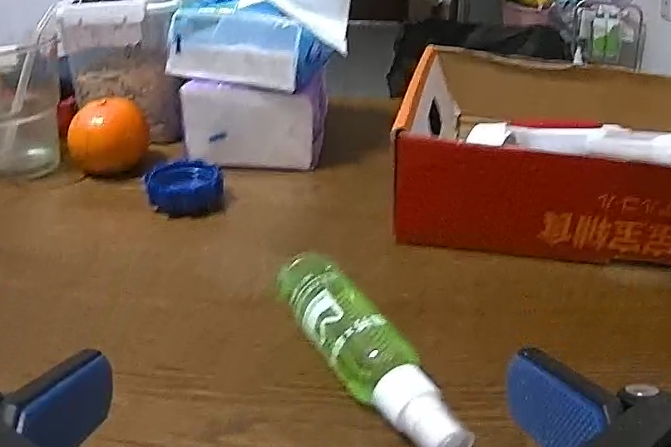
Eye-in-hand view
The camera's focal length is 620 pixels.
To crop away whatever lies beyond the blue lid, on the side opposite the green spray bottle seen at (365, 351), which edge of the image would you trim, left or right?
left

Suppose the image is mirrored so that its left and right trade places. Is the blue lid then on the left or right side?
right

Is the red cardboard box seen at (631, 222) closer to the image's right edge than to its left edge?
yes

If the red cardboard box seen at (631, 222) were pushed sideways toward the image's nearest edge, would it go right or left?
right

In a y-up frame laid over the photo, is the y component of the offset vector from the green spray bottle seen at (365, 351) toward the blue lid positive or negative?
positive

